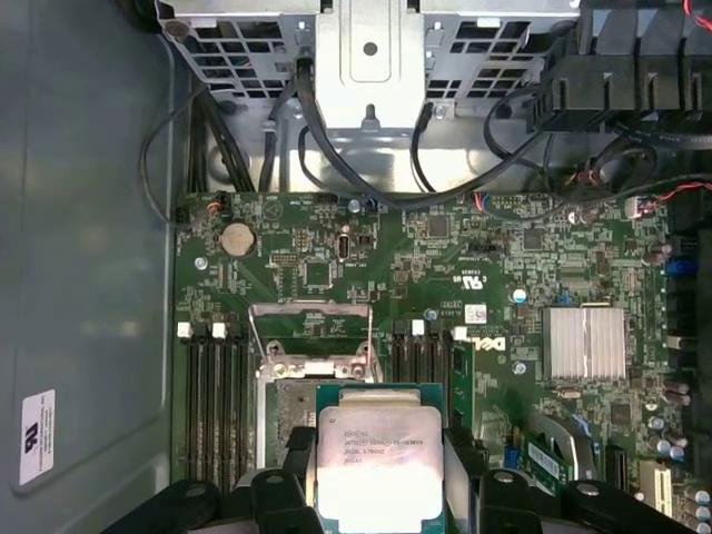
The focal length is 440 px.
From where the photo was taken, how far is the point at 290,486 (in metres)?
0.105

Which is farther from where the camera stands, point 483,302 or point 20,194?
point 483,302

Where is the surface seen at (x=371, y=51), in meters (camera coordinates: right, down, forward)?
(0.008, -0.097, 0.194)

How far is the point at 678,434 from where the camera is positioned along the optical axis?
0.262 metres

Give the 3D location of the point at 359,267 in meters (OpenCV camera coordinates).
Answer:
(0.004, -0.003, 0.271)

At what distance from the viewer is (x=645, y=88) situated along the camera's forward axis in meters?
0.199

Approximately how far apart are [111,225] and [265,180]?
0.346 ft

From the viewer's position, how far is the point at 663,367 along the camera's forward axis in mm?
265

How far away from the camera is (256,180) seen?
0.956 ft

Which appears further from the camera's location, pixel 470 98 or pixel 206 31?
pixel 470 98

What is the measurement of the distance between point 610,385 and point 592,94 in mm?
171

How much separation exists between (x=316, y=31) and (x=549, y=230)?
6.95 inches

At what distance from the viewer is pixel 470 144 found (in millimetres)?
288

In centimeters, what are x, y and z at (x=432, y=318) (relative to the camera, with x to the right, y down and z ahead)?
(4.6, 2.8, 26.1)

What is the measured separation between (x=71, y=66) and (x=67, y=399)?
0.132m

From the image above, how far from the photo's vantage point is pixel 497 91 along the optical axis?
27.2 centimetres

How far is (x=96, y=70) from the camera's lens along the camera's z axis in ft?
0.623

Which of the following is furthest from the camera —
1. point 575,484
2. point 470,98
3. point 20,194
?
point 470,98

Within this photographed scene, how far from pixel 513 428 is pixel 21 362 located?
0.247m

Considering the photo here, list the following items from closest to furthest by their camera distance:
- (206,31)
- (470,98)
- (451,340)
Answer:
(206,31), (451,340), (470,98)

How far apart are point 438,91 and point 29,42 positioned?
0.684 feet

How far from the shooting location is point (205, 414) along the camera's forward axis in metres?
0.264

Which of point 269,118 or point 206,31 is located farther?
point 269,118
